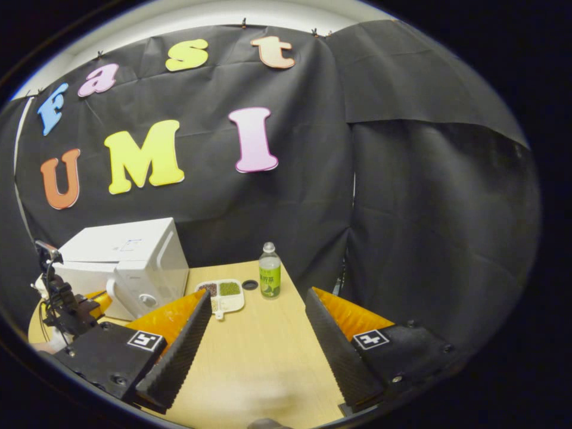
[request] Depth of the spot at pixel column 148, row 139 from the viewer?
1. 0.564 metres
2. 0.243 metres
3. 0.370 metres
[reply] 1.
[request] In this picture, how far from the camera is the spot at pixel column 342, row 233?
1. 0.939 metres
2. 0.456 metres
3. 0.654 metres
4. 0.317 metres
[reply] 1.
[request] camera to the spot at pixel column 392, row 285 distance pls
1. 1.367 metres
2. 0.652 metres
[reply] 2.
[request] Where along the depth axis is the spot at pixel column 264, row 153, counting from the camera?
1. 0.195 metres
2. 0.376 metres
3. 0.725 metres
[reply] 3.
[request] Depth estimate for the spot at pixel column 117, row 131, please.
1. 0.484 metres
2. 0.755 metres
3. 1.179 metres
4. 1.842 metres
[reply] 1.
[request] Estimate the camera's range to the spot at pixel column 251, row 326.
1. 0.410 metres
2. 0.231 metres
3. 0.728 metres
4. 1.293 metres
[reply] 1.
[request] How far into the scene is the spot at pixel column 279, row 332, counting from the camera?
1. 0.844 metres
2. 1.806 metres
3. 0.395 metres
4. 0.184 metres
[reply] 3.
